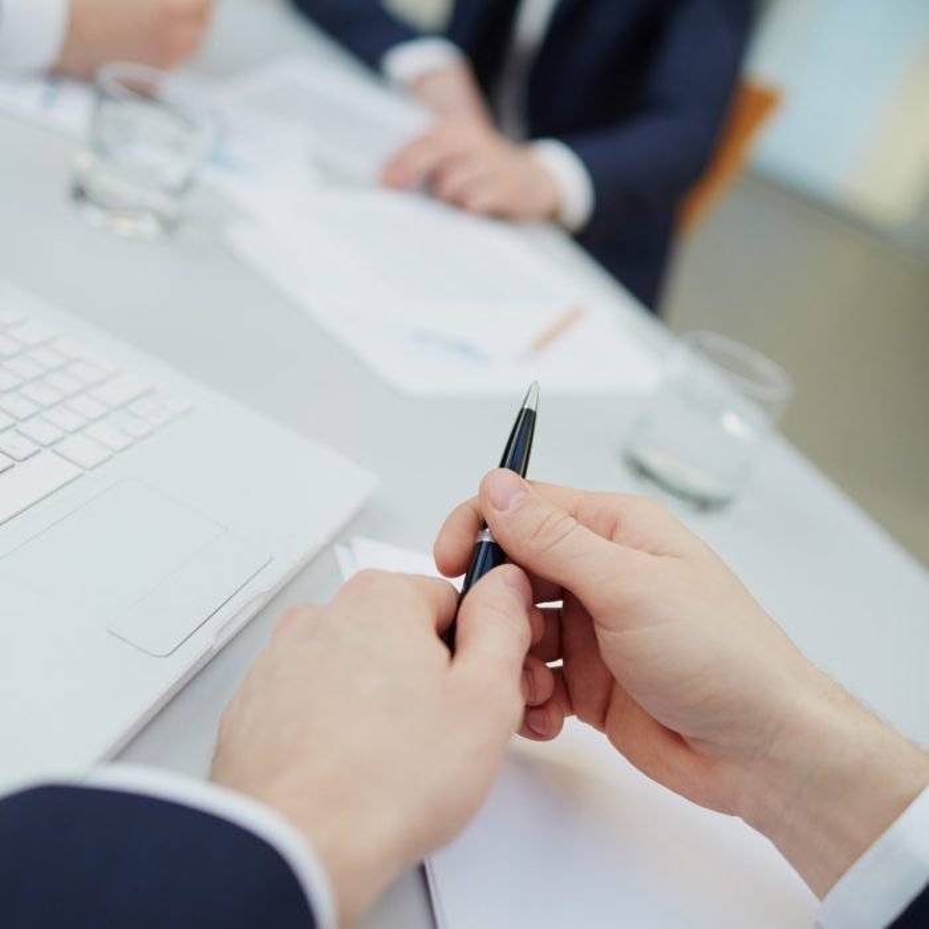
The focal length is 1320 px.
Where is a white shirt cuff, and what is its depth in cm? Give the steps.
Position in the image: (568, 183)
Edge pixels: (550, 140), (585, 224)
Apparent size = sqrt((585 - 550)^2 + (224 - 140)^2) = 91 px
Real size: about 7.2 cm
Distance = focal length * real size / apparent size = 1320 * 7.2 / 91 = 104.4 cm
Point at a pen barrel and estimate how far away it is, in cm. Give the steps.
Position in the image: (473, 576)
Edge pixels: (445, 643), (494, 542)
Apparent size = sqrt((494 - 445)^2 + (643 - 542)^2) = 112 px
Real size: about 4.4 cm
Distance = focal length * real size / apparent size = 1320 * 4.4 / 112 = 51.9 cm
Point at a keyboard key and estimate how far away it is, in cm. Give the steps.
Position in the image: (120, 390)
Edge pixels: (92, 396), (150, 385)
Apparent size = sqrt((150 - 92)^2 + (396 - 385)^2) = 59 px
Real size: about 2.5 cm
Distance = focal length * real size / apparent size = 1320 * 2.5 / 59 = 55.9 cm
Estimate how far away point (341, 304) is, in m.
0.751
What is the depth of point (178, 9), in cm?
87.3
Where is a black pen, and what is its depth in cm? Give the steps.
Position in the image: (519, 466)
Edge pixels: (453, 652), (538, 384)
Apparent size = sqrt((538 - 453)^2 + (652 - 384)^2) = 281 px
Real size: about 11.4 cm
Distance = focal length * real size / apparent size = 1320 * 11.4 / 281 = 53.6 cm
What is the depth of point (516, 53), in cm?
131.5
